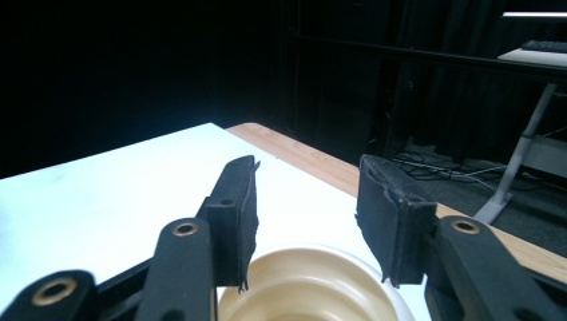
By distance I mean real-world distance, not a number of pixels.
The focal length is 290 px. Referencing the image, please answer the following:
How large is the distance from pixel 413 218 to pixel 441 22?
6.483ft

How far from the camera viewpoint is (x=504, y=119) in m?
1.66

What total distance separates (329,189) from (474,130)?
5.852 feet

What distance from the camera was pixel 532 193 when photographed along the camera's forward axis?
1642 millimetres

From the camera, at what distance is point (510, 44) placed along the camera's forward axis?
4.781 ft

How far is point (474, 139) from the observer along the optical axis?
179.6cm

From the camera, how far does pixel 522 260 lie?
0.31 m

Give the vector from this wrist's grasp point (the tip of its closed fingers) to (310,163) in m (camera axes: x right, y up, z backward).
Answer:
(0.038, 0.001, -0.374)

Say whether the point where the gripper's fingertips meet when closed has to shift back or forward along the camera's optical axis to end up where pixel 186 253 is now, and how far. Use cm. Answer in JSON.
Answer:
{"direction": "back", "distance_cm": 5.6}

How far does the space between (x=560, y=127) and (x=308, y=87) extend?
1168mm

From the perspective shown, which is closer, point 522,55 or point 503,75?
point 503,75

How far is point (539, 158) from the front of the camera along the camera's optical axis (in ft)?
4.27

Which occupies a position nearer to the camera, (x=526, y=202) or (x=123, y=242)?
(x=123, y=242)

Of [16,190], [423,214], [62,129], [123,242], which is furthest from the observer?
[62,129]

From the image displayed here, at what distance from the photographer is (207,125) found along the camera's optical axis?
0.58m

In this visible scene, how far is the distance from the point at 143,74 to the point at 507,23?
167.9cm

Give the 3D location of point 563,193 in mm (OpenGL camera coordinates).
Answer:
(1600, -188, -1649)

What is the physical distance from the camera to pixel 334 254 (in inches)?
6.18

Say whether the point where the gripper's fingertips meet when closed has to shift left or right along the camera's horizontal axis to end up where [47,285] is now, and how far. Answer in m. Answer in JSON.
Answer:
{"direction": "left", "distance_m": 0.050}

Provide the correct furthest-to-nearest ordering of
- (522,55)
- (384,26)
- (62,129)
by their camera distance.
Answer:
(384,26) > (522,55) > (62,129)

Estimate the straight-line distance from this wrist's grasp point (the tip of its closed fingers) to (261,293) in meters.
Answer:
0.09

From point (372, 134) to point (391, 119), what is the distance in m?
0.13

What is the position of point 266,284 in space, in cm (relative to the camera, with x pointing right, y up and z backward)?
(-0.9, -7.1, -16.7)

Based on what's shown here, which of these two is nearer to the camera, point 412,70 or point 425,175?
point 412,70

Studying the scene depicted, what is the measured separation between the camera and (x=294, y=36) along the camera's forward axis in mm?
1202

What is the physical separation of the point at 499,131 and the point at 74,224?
2049mm

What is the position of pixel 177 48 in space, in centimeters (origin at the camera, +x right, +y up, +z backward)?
(-31.2, 32.9, -85.4)
